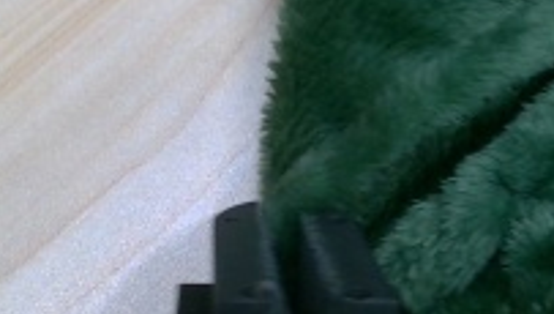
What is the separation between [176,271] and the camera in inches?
4.51

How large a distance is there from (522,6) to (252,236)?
0.212 feet

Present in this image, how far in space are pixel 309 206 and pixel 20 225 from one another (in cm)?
6.1

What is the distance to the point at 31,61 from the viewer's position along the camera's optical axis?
0.442 ft

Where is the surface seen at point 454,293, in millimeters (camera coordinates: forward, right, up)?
(94, 28, -22)

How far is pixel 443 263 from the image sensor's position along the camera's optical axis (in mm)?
94

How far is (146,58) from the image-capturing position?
137 mm

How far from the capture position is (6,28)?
0.14m

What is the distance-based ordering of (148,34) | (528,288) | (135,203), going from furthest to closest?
(148,34) → (135,203) → (528,288)

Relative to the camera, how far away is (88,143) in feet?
0.41

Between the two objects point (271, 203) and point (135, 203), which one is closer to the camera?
point (271, 203)

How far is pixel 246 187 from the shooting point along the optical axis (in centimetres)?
12.3

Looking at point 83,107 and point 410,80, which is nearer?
point 410,80

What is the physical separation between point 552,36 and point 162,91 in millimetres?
78

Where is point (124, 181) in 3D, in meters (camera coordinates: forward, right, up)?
(0.123, -0.032, -0.005)

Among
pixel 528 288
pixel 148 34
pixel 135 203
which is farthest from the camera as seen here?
pixel 148 34

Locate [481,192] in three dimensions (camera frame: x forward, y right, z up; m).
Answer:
(0.098, 0.033, -0.006)

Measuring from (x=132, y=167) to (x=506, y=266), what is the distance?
2.93 inches

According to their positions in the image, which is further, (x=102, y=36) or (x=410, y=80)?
(x=102, y=36)

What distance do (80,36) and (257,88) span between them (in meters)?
0.04

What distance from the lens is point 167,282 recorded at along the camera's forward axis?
0.11 metres

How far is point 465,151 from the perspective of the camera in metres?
0.10

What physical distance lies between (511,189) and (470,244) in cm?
1.2
